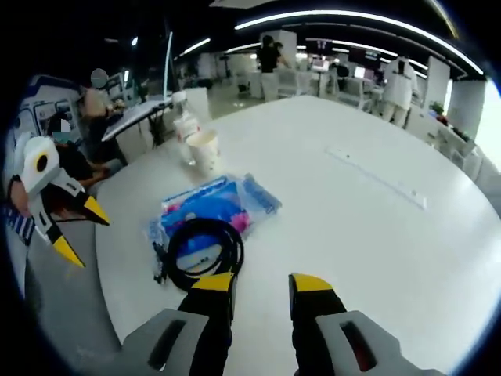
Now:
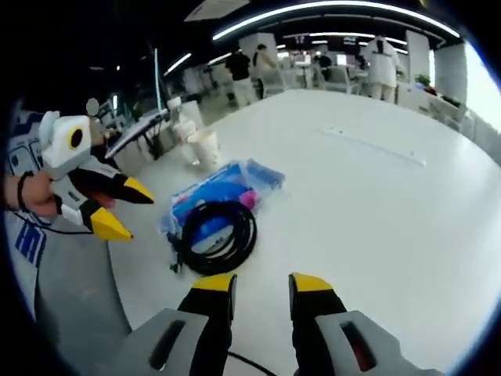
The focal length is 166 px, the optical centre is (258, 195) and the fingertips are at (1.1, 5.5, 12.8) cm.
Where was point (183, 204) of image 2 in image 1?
[173, 215]
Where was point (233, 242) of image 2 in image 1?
[219, 264]
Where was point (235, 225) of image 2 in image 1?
[223, 246]
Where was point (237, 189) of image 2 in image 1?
[230, 209]
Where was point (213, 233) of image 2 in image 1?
[200, 249]
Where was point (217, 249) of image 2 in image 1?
[201, 270]
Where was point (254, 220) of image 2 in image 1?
[241, 244]
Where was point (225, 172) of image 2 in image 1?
[220, 186]
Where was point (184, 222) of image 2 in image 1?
[172, 233]
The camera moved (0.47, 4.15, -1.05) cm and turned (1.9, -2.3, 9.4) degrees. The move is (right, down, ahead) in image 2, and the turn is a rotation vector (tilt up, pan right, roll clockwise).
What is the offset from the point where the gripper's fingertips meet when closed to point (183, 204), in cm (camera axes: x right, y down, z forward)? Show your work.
In image 1: (173, 215)
Lens distortion: too large to triangulate
Depth ≈ 23.1 cm
Right of the camera ≈ -11.2 cm
Down from the camera ≈ 1.5 cm
Offset = (right, down, depth) - fingertips = (-11.2, 1.5, 23.1) - (1.1, 5.5, 12.8) = (-12.3, -4.0, 10.3) cm
Between the fingers? no
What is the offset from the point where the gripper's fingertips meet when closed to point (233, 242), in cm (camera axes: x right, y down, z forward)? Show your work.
In image 1: (219, 264)
Lens distortion: too large to triangulate
Depth ≈ 19.1 cm
Right of the camera ≈ -3.0 cm
Down from the camera ≈ 5.7 cm
Offset = (right, down, depth) - fingertips = (-3.0, 5.7, 19.1) - (1.1, 5.5, 12.8) = (-4.1, 0.2, 6.3) cm
Between the fingers? no
